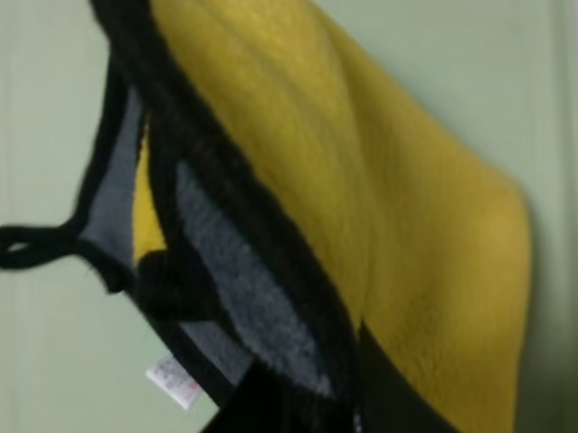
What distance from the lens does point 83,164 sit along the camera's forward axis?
10.31 inches

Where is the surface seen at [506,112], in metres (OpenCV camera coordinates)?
(0.091, -0.044, 0.237)

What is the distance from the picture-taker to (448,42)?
0.242 m

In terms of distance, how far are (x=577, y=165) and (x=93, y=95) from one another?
0.215 metres

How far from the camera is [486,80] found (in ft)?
0.784

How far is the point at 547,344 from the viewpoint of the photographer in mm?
231

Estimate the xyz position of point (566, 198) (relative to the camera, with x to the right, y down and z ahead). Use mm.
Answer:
(115, -8, 234)

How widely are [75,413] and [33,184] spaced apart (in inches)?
4.23

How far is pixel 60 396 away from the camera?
0.850 feet

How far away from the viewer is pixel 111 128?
260mm

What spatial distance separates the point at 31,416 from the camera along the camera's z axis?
0.261m

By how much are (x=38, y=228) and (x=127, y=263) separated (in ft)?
0.152

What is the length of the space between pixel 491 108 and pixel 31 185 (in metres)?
0.211

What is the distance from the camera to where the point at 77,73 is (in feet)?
0.864

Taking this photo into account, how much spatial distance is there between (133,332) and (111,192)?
0.212ft

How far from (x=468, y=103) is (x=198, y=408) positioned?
178 mm

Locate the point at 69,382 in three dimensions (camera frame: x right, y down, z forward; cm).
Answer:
(-10.0, 7.6, 25.9)

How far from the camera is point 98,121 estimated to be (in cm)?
26.1
